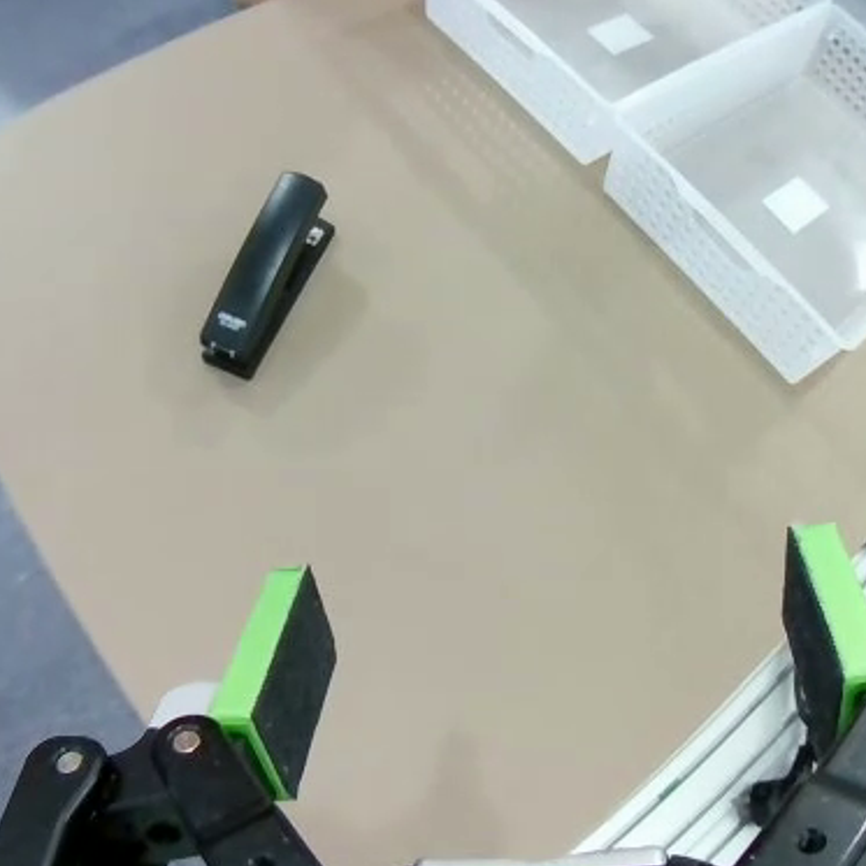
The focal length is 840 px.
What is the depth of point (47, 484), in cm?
43.0
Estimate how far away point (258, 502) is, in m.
0.447
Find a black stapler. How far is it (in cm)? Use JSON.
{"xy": [286, 240], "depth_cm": 46.9}
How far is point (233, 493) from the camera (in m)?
0.446
